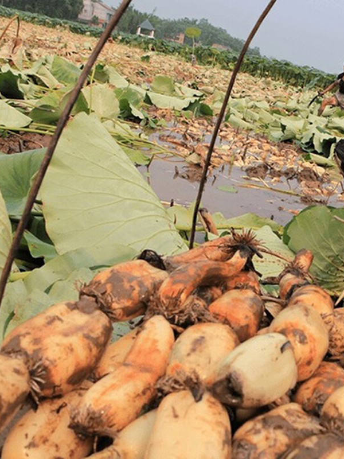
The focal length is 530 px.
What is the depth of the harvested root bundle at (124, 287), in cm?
104.0
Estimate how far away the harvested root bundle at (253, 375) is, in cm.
82.2
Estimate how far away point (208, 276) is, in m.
1.055
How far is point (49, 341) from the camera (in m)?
0.883
